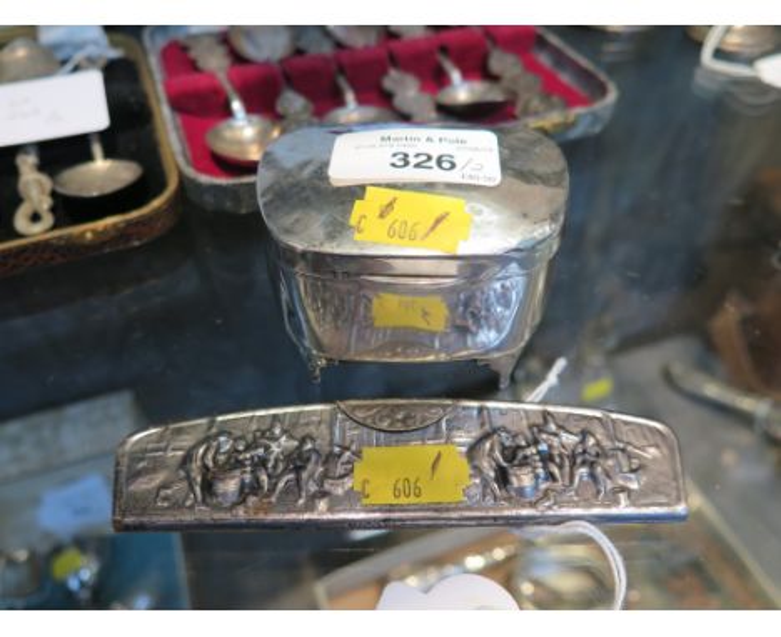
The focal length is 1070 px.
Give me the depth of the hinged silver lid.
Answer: 269 mm or so.
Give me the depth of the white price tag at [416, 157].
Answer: 277 mm or so.
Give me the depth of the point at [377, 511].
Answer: 272 mm or so.
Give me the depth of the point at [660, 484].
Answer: 280 mm or so.
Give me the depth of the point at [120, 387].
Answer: 314 mm or so.
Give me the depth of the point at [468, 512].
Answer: 273 mm or so.
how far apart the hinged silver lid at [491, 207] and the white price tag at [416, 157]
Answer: 24 mm
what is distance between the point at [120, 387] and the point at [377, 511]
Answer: Estimated: 91 mm.
